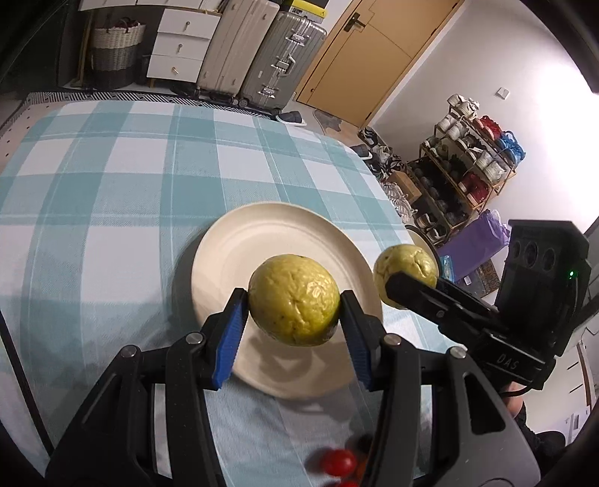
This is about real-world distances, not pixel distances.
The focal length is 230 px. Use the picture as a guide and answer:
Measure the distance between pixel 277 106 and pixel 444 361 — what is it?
79.22 inches

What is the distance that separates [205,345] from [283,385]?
143mm

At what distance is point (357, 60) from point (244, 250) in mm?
2589

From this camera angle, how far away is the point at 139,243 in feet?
0.666

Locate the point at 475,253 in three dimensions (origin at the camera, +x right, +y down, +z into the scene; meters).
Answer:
(1.361, 0.138, 1.334)

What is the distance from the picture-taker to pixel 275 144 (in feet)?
1.423

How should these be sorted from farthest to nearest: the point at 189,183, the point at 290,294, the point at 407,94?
1. the point at 407,94
2. the point at 189,183
3. the point at 290,294

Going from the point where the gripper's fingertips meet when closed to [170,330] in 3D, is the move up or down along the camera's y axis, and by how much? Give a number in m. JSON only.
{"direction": "down", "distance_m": 0.052}

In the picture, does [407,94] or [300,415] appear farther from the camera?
[407,94]

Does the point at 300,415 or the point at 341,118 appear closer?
the point at 300,415

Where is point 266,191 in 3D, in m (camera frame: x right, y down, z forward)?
(-0.041, -0.064, 0.337)

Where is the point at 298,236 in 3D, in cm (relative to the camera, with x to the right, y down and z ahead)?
(0.6, 0.1, 30.4)

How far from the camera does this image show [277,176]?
372 mm

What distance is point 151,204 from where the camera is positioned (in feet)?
0.770

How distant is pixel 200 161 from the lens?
312 millimetres

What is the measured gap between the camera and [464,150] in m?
1.368

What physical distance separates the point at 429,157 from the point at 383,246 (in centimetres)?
191.0

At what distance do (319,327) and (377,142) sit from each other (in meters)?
2.727

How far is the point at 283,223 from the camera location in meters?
0.297

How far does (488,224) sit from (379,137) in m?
1.758

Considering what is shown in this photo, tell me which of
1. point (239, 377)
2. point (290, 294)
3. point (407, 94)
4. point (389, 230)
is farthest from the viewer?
point (407, 94)

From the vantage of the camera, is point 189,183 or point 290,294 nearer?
point 290,294

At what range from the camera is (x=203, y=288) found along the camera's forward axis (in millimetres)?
194

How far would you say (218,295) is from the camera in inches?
8.29

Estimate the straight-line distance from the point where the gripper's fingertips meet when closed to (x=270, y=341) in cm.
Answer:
10.5

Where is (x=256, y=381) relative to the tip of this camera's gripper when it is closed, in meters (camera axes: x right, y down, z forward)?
(-0.033, 0.093, 0.039)

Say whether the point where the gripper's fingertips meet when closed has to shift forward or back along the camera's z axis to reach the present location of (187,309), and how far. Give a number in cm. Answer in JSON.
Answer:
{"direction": "forward", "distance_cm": 6.3}
